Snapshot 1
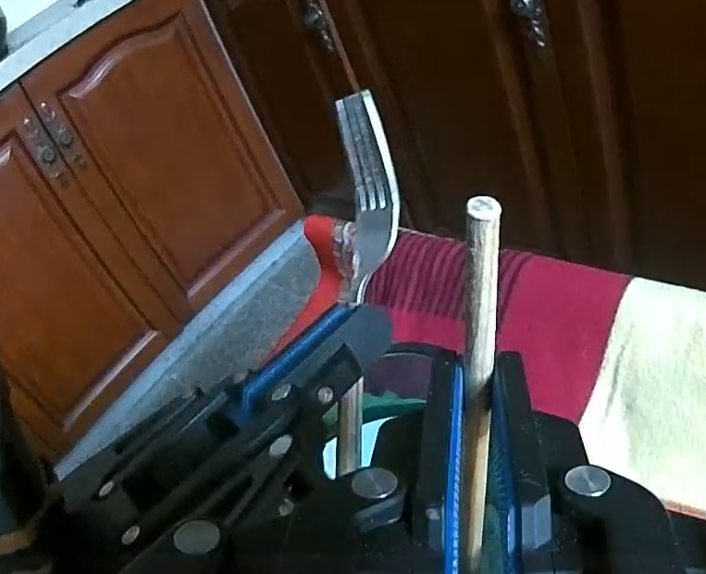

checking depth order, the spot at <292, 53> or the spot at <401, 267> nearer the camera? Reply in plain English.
Out of the spot at <292, 53> and the spot at <401, 267>, closest to the camera is the spot at <401, 267>.
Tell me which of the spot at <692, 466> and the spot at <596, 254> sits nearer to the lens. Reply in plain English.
Comparing the spot at <692, 466> and the spot at <596, 254>, the smaller distance from the camera belongs to the spot at <692, 466>.
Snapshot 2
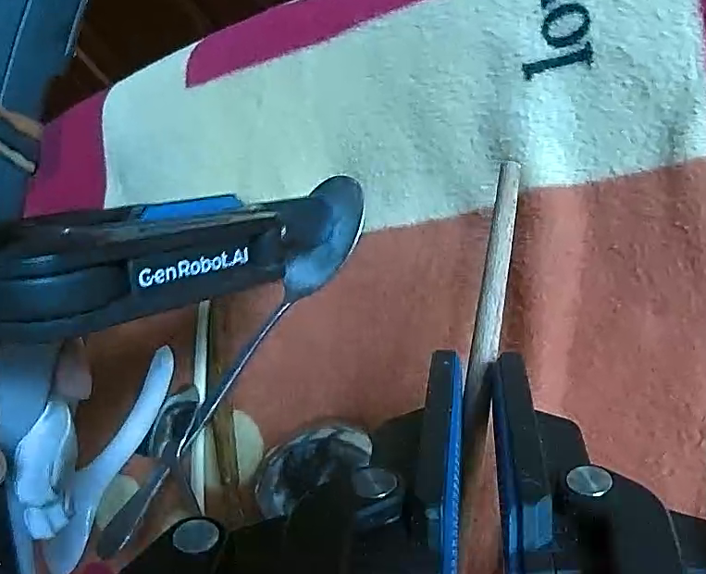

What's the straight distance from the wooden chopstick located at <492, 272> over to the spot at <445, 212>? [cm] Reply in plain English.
The straight-line distance between the wooden chopstick located at <492, 272> and the spot at <445, 212> is 5.5 centimeters.
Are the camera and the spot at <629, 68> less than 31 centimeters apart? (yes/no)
Yes
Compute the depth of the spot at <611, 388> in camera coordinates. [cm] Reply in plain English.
Looking through the camera, the spot at <611, 388> is about 13.7 centimeters away.
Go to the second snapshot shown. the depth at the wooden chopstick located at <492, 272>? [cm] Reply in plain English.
The wooden chopstick located at <492, 272> appears at a camera distance of 14.4 centimeters.
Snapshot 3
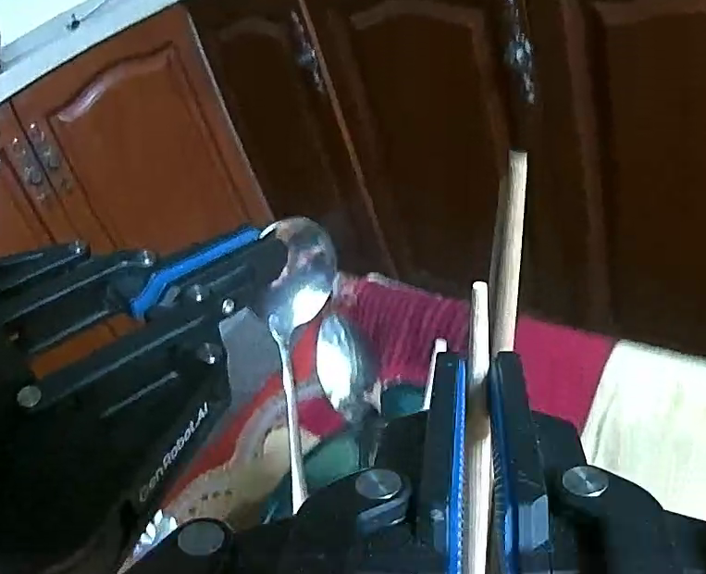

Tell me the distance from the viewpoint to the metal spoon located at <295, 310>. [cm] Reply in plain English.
Measured from the camera, the metal spoon located at <295, 310> is 21.0 centimeters away.
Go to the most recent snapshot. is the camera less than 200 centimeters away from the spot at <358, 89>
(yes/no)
Yes
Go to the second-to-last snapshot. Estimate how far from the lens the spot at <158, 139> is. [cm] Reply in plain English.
The distance between the lens and the spot at <158, 139> is 29.6 centimeters.
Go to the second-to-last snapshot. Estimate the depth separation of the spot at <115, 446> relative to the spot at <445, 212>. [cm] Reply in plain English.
Along the optical axis, the spot at <115, 446> lies beyond the spot at <445, 212> by 4.5 centimeters.
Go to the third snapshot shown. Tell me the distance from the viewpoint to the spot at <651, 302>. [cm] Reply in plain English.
The spot at <651, 302> lies at roughly 74.4 centimeters from the camera.
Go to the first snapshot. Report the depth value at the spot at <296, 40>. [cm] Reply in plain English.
The distance from the camera to the spot at <296, 40> is 95.5 centimeters.
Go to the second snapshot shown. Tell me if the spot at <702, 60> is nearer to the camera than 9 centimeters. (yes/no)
No
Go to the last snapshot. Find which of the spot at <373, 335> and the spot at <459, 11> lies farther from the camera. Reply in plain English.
Ranking the spot at <373, 335> and the spot at <459, 11> by depth, the farther comes out as the spot at <459, 11>.
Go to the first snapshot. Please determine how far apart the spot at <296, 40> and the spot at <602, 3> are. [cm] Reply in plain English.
Measured in 3D, the distance from the spot at <296, 40> to the spot at <602, 3> is 58.3 centimeters.
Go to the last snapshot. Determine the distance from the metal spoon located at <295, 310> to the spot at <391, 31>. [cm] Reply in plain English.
A straight line from the metal spoon located at <295, 310> to the spot at <391, 31> would be 65.5 centimeters long.
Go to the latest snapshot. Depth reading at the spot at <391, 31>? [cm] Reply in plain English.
The distance between the lens and the spot at <391, 31> is 74.9 centimeters.
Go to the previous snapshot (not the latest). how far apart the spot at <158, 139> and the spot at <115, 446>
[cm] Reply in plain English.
Measured in 3D, the distance from the spot at <158, 139> to the spot at <115, 446> is 16.1 centimeters.
